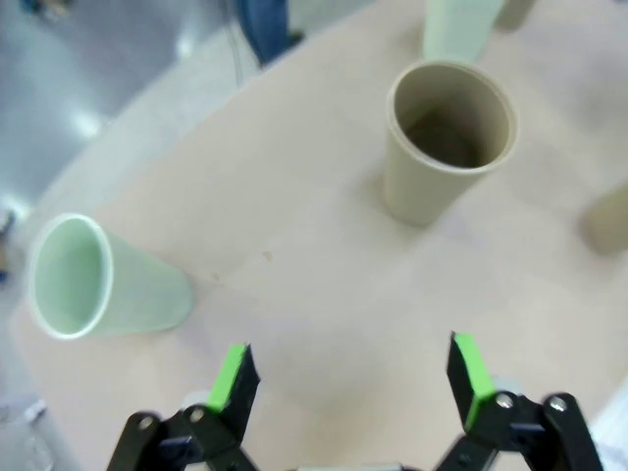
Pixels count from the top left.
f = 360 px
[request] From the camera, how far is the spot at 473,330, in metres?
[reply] 0.320 metres
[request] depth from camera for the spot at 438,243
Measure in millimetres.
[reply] 342 millimetres
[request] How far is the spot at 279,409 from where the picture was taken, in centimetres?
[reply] 31.9 centimetres
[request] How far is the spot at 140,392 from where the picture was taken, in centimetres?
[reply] 33.1 centimetres
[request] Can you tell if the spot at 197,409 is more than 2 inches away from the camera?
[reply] Yes
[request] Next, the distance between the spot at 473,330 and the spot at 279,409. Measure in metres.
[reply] 0.205 metres
